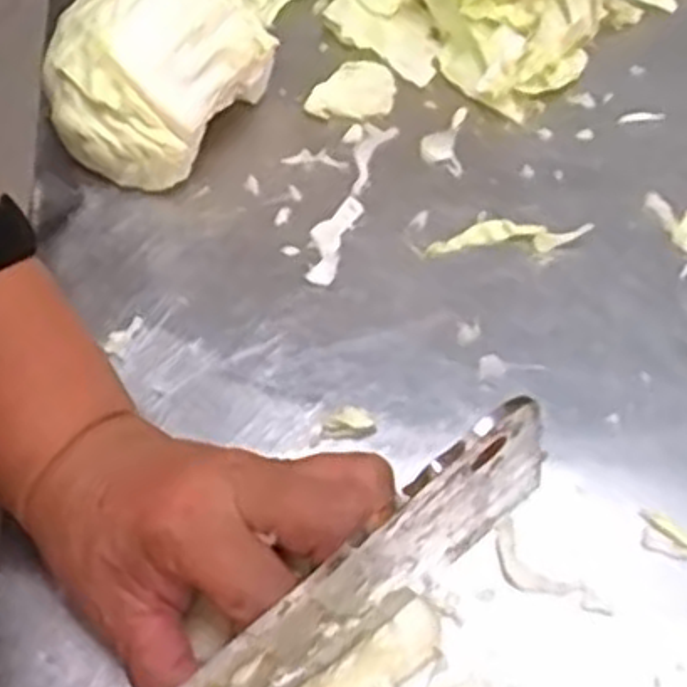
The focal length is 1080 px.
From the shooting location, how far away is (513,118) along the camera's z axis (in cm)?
48.2

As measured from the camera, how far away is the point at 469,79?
1.587ft

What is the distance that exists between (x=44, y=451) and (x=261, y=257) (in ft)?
0.445

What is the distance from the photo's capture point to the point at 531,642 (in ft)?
1.229

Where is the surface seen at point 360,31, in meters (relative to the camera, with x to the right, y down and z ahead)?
(0.008, -0.145, 0.496)

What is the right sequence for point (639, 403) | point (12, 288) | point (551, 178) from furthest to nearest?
point (551, 178), point (639, 403), point (12, 288)

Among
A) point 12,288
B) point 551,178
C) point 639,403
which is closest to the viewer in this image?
point 12,288

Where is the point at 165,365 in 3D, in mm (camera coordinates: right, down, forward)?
(-71, 9, 427)

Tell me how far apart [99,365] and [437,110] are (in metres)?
0.201

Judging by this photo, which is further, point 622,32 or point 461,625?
point 622,32

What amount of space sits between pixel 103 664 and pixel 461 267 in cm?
20.6

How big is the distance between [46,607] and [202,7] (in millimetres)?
246

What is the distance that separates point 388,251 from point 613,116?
123mm

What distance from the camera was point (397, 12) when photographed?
0.505 m

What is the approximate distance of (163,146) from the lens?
0.442 metres

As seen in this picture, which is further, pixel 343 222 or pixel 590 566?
pixel 343 222

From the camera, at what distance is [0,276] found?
0.349 metres

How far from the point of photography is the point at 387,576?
285 mm

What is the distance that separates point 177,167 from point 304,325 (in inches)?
3.48

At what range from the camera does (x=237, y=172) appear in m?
0.468

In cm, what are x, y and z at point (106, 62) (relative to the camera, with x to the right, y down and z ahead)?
(-9.6, -11.4, 43.1)

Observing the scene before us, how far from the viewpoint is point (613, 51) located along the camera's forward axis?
19.53 inches

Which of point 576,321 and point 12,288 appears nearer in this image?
point 12,288
